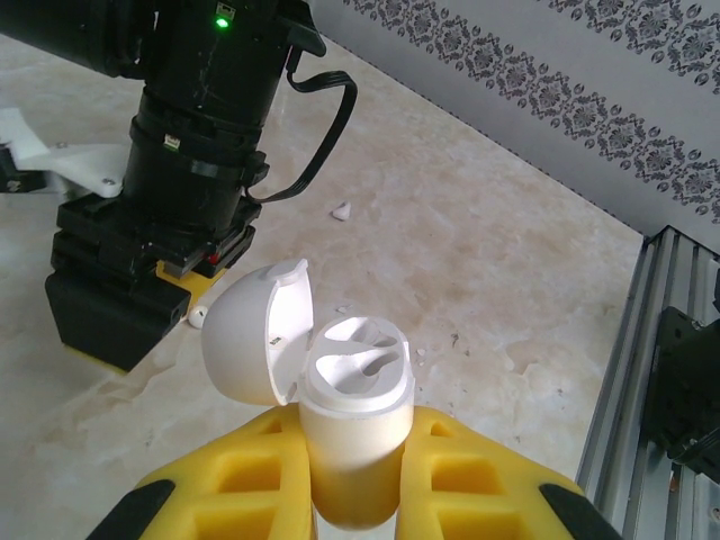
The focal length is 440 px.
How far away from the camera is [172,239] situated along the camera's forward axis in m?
0.207

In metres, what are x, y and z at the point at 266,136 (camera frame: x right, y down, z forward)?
(-0.097, -0.154, 0.498)

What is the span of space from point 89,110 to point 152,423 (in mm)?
338

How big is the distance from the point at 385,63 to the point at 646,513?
2.425 feet

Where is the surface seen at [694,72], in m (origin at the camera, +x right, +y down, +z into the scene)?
(0.434, -0.255, 0.556)

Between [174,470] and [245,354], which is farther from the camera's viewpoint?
[245,354]

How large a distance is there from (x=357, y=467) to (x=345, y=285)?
1.029 ft

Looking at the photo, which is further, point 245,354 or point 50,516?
point 50,516

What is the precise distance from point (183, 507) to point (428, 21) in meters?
0.801

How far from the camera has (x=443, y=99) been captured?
2.487 ft

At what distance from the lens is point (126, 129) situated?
0.435 m

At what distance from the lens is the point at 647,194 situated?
2.131ft

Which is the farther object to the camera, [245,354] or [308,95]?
[308,95]

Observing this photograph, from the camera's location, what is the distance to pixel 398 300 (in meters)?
0.392

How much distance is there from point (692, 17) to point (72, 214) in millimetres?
696

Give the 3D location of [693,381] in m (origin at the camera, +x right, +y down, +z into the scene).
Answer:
(0.313, 0.099, 0.402)

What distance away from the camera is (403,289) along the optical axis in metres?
0.402

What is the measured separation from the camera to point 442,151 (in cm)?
60.0

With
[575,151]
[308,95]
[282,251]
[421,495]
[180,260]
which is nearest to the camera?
[421,495]

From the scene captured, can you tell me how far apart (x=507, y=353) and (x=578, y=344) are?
89 millimetres

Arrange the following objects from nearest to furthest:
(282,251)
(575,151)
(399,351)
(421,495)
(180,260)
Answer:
(421,495)
(399,351)
(180,260)
(282,251)
(575,151)

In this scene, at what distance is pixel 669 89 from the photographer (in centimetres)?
57.7

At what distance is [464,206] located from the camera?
52.4 centimetres
